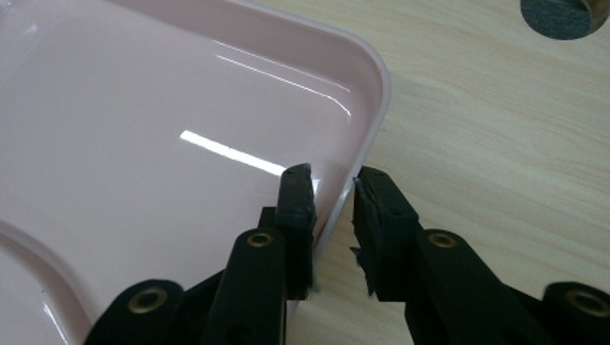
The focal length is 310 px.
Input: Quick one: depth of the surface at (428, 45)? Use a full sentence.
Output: The estimated depth of the surface at (428, 45) from the camera is 20.4 centimetres.
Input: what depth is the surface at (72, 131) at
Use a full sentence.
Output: The camera is separated from the surface at (72, 131) by 18.9 centimetres.
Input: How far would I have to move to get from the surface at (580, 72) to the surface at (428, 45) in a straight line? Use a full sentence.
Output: The distance of the surface at (580, 72) from the surface at (428, 45) is about 9.0 centimetres.
